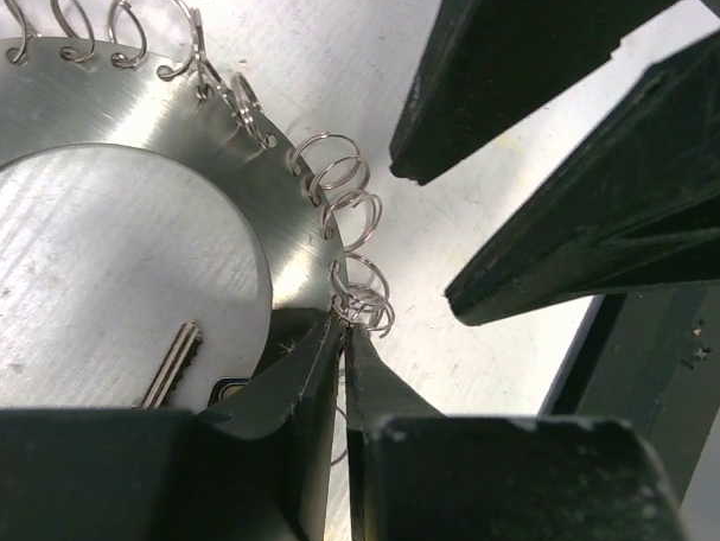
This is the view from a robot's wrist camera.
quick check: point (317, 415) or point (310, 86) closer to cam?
point (317, 415)
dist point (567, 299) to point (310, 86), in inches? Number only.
4.2
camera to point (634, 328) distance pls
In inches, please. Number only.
10.0
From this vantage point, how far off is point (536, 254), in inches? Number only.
3.2
